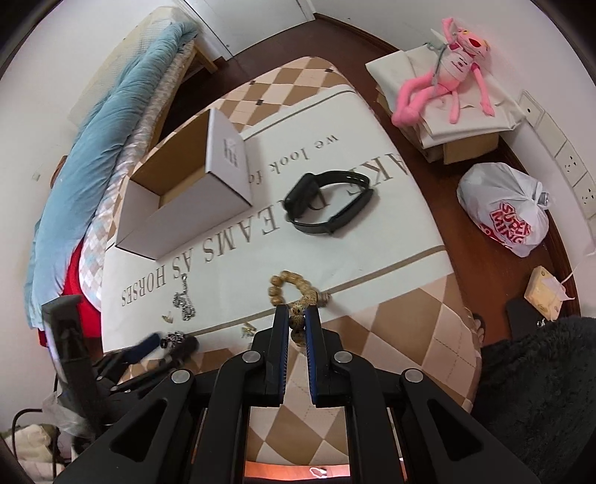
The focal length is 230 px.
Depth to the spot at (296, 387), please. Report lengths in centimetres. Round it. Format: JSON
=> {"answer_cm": 17}
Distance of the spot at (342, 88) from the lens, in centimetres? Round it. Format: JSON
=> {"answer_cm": 24}
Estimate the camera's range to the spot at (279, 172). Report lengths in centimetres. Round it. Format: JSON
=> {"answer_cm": 24}
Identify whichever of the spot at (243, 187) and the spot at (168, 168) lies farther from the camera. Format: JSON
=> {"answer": "spot at (168, 168)"}
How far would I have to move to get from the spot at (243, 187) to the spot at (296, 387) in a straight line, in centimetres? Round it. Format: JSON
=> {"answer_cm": 20}
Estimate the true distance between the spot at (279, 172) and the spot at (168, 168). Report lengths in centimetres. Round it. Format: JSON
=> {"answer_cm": 18}
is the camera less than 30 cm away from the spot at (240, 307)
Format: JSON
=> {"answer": true}
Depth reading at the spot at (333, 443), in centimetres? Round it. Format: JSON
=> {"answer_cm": 14}
